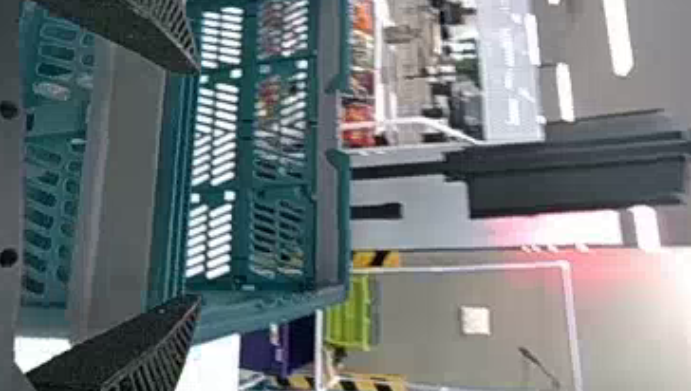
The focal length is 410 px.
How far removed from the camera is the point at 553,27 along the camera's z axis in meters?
5.524

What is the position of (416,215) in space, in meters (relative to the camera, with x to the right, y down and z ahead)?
(0.389, 0.107, 2.231)

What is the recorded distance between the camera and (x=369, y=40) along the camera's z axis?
65.81 inches

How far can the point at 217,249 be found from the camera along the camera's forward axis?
1.774ft

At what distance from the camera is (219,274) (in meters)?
0.534

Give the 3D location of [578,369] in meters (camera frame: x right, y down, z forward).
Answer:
(0.985, 0.736, 1.706)

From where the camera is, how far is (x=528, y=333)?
195.1cm

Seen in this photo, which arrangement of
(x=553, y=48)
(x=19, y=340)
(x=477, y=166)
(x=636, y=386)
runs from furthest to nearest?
(x=553, y=48) > (x=636, y=386) > (x=477, y=166) > (x=19, y=340)

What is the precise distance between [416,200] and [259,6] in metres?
1.765

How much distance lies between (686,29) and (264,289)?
12.341 ft

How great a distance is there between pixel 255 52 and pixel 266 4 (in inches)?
2.85

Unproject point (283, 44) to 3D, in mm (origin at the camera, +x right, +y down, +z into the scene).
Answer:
(-83, -205, 557)

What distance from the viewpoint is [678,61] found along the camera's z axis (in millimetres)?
2951

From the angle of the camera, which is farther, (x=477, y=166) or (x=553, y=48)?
(x=553, y=48)

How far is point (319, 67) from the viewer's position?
0.532 m

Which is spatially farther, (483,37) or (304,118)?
(483,37)

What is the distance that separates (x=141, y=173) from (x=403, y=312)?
6.839 ft

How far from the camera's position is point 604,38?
13.874 feet

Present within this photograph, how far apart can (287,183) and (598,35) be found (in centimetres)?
509.7

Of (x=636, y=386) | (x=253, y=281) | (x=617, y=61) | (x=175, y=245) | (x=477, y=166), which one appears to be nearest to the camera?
(x=175, y=245)

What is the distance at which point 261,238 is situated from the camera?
0.527 metres

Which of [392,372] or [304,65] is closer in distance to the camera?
[304,65]

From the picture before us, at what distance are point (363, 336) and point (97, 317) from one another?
178.0 centimetres
